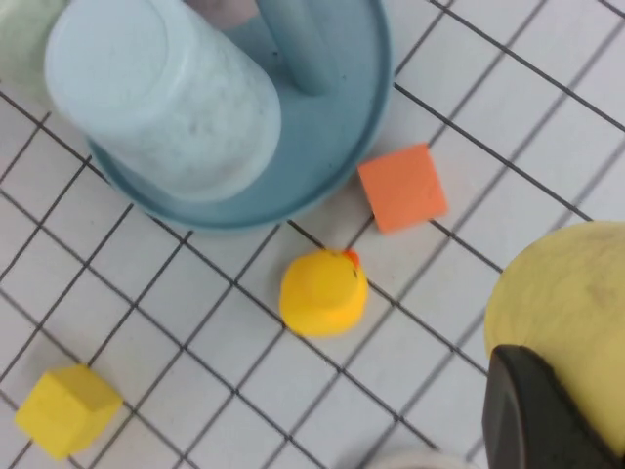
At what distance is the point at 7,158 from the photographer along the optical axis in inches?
14.81

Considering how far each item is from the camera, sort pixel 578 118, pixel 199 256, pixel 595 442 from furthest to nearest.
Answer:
pixel 199 256
pixel 578 118
pixel 595 442

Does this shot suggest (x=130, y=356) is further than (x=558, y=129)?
Yes

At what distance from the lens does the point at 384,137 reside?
1.092 feet

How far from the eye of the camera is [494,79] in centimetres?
32.4

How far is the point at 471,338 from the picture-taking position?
1.040 feet

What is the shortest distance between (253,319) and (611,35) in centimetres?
24.7

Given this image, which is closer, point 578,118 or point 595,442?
point 595,442

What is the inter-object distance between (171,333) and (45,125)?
0.154m

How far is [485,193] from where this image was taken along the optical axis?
0.321 metres

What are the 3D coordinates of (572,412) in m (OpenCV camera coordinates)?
(0.038, 0.026, 0.089)

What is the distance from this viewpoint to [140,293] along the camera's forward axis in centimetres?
35.3

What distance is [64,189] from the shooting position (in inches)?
14.47

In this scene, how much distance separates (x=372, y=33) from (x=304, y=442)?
0.756 feet

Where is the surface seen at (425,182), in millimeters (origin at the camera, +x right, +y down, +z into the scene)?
(54, -28, 292)

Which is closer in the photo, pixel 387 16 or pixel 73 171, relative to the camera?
pixel 387 16

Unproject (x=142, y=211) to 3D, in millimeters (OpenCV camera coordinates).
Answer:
(-104, -17, 358)

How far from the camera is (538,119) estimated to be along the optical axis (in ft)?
1.045

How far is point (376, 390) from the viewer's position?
0.324m

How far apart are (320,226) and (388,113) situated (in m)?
0.073

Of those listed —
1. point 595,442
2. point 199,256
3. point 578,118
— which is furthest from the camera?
point 199,256

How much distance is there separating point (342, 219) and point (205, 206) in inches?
3.13

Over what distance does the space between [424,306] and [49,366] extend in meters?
0.225
